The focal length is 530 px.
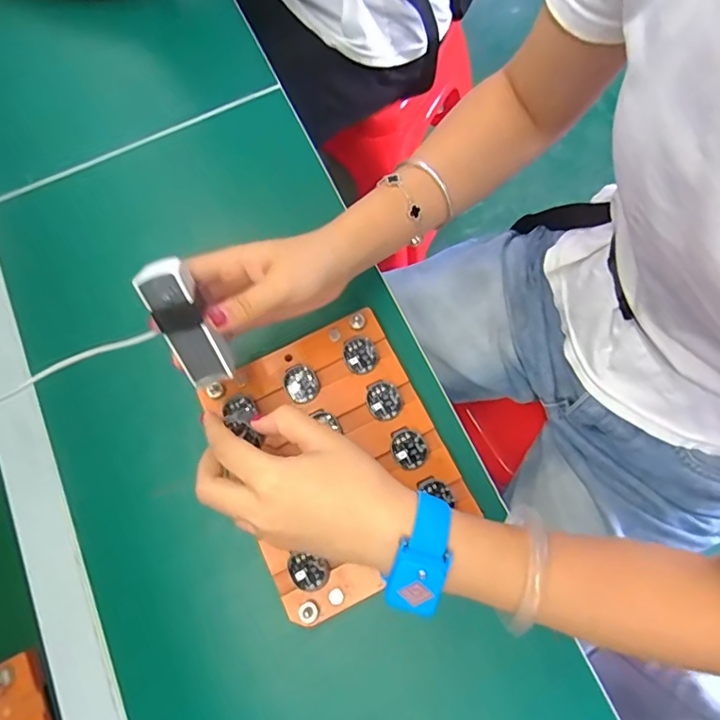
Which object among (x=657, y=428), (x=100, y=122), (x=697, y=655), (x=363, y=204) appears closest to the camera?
(x=697, y=655)

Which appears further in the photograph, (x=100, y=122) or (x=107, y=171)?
(x=100, y=122)

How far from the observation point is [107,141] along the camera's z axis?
1.813 feet

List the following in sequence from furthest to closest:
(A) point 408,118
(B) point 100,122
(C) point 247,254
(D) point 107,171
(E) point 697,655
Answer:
1. (A) point 408,118
2. (B) point 100,122
3. (D) point 107,171
4. (C) point 247,254
5. (E) point 697,655

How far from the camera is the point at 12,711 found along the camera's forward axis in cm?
36.3

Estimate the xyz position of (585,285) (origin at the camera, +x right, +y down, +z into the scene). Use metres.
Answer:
(0.193, -0.064, 0.454)

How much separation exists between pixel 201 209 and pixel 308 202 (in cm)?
11.8

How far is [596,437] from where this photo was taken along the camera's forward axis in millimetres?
506

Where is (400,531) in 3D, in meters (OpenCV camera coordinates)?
(0.021, 0.091, 0.282)

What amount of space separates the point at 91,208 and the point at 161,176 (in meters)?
0.071

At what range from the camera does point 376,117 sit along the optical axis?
78.5 cm

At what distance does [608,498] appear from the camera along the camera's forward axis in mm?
500

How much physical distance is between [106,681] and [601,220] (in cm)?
53.0

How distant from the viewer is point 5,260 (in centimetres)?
49.4

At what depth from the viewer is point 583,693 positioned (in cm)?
36.5

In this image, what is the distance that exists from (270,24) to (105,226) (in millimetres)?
286

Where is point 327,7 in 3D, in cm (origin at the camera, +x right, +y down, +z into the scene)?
(-4.0, -43.5, 65.0)

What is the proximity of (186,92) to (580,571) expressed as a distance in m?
0.567

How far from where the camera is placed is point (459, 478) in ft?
1.254

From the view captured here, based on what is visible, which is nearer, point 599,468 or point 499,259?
point 599,468

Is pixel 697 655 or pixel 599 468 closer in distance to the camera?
pixel 697 655

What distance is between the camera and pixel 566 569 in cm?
28.8

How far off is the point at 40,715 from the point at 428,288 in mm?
464
